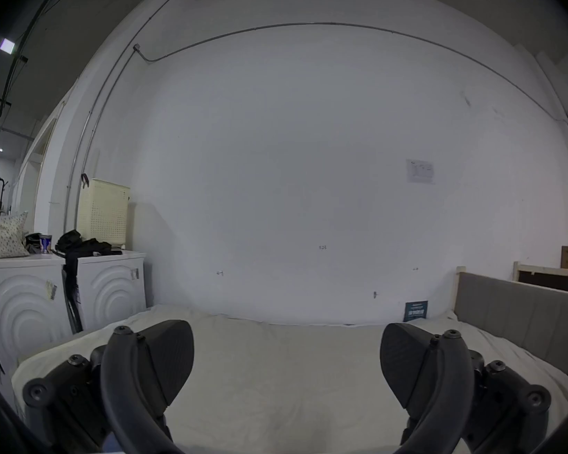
Report the depth value at the spot at (305, 300). Answer in inches. Leave out the unit.
=> 44.5
Compare the depth of the spot at (390, 234) and the spot at (148, 102); which is closer to the camera?
=> spot at (390, 234)
What distance is the spot at (308, 228) from the camera at in inches? Leave out the unit.
=> 45.7
Determine whether the spot at (162, 306) is located at a distance greater than 70 inches from the camera.
=> no
which of the spot at (197, 201) and the spot at (305, 361) does the camera see from farther away
=> spot at (197, 201)
